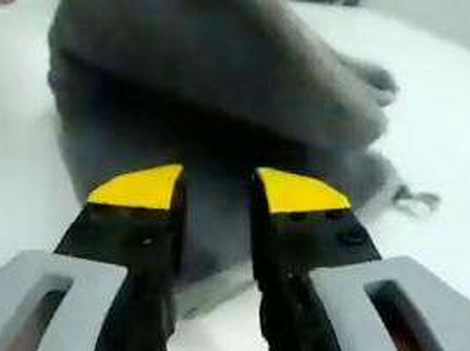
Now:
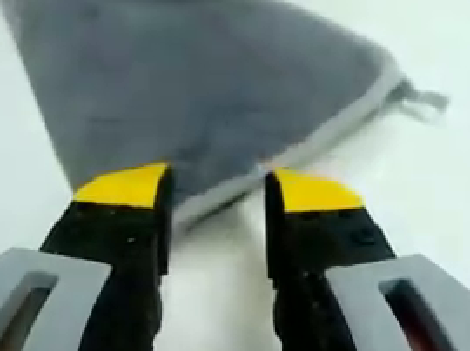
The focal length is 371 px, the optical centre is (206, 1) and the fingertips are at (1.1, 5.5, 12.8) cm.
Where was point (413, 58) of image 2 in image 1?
[411, 158]
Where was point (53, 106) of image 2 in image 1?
[78, 170]
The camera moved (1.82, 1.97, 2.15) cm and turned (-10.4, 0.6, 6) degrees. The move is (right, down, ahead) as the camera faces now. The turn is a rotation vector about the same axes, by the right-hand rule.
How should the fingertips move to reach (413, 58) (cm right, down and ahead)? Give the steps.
In image 1: (411, 158)
Lens distortion: too large to triangulate
Depth ≈ 26.6 cm
Right of the camera ≈ 16.8 cm
Down from the camera ≈ 4.6 cm
From the fingertips = (right, down, depth) − fingertips = (16.8, 4.6, 26.6) − (1.1, 5.5, 12.8) = (15.7, -0.9, 13.8) cm
Between the fingers? no
